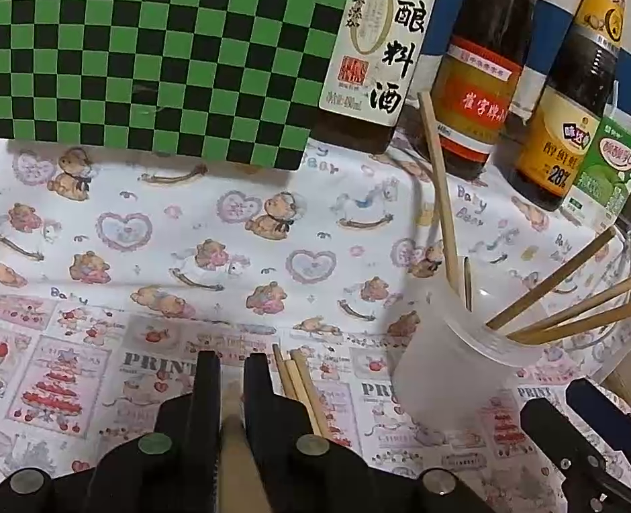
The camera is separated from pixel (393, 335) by 36.5 cm.
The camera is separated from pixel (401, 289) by 33.0 cm.
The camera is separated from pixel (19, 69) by 14.8 cm.
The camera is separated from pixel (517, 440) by 30.1 cm.
